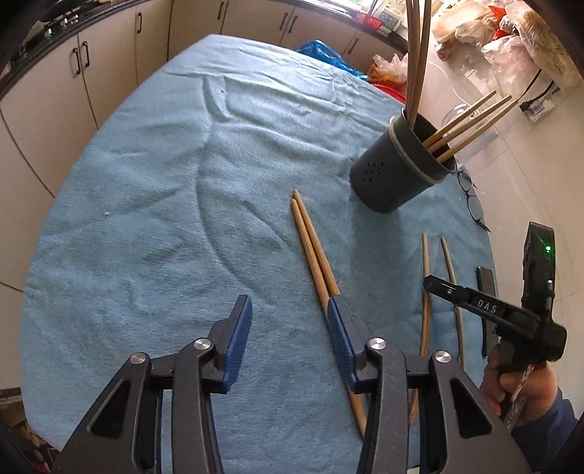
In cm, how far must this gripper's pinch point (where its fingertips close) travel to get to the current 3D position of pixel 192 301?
7.3

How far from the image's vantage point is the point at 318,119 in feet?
0.91

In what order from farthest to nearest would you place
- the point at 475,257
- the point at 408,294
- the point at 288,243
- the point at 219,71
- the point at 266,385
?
the point at 475,257 → the point at 219,71 → the point at 408,294 → the point at 288,243 → the point at 266,385

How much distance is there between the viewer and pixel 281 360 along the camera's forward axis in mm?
153

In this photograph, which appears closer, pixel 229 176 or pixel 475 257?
pixel 229 176

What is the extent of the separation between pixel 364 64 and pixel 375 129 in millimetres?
1149

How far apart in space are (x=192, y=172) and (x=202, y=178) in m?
0.01

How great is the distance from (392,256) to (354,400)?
0.15m

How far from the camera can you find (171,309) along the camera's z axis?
139 millimetres

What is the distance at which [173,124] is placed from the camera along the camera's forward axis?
0.20m

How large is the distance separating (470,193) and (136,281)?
57.8 centimetres

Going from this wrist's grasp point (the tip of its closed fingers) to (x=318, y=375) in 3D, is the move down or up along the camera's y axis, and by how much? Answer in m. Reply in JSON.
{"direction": "down", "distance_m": 0.072}

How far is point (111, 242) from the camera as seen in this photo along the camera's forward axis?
0.447ft

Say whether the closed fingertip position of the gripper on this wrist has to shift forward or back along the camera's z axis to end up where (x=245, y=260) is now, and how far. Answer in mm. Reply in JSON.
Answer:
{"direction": "forward", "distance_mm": 42}

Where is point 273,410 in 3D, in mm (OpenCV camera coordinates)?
(-13, 126, 134)

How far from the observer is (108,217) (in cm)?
14.1

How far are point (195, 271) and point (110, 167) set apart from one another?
138 millimetres

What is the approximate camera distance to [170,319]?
0.14m

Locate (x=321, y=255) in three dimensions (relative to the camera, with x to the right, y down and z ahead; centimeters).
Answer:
(2.6, 1.1, 19.2)

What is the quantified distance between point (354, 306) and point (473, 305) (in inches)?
4.65

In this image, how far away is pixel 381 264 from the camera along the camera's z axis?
219 mm

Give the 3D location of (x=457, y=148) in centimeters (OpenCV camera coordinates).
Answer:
(17.2, -9.7, 17.0)

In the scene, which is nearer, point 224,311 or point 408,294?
point 224,311

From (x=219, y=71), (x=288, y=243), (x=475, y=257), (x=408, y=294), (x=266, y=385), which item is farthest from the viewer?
(x=475, y=257)

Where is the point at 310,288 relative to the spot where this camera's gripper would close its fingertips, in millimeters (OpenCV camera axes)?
(17, 3, 53)

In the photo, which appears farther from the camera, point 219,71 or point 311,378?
point 219,71

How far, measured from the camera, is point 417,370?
0.06m
